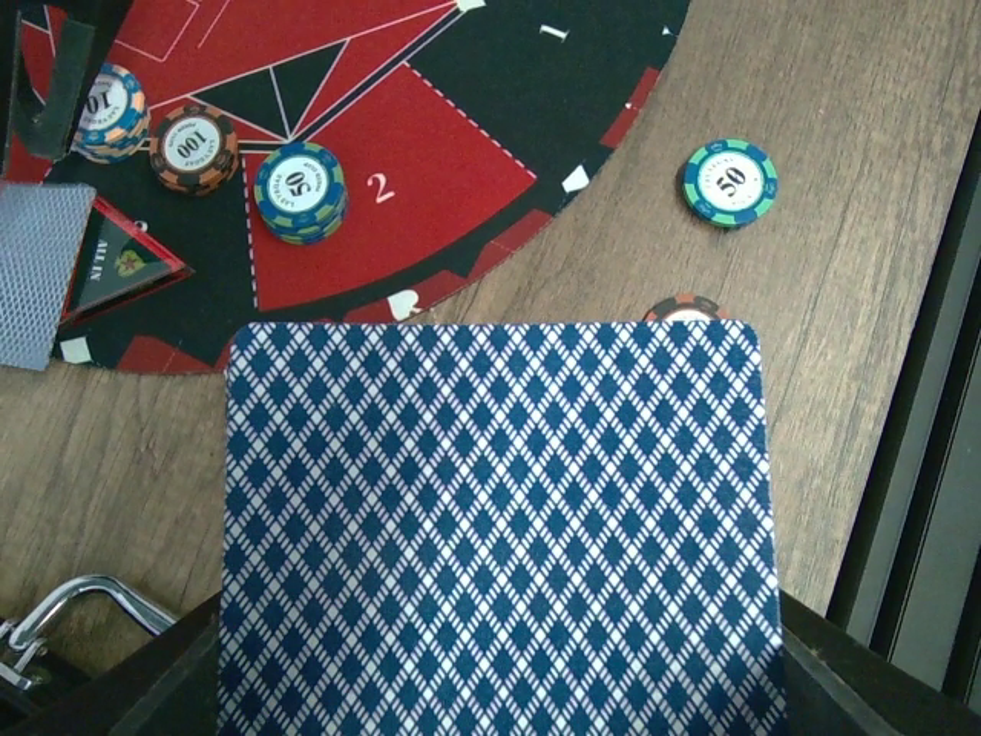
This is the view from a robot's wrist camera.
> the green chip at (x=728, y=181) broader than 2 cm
Yes
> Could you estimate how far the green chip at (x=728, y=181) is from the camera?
It's 25.9 cm away.
